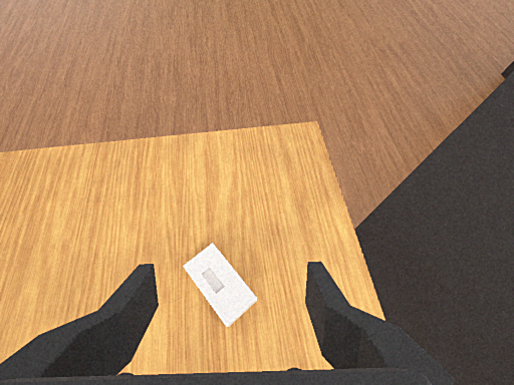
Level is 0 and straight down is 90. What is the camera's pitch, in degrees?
61 degrees
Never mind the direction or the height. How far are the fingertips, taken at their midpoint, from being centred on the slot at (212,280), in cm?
4.8 centimeters
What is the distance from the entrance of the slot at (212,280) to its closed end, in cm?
0.6 centimeters
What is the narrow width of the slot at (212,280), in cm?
1.2 centimeters
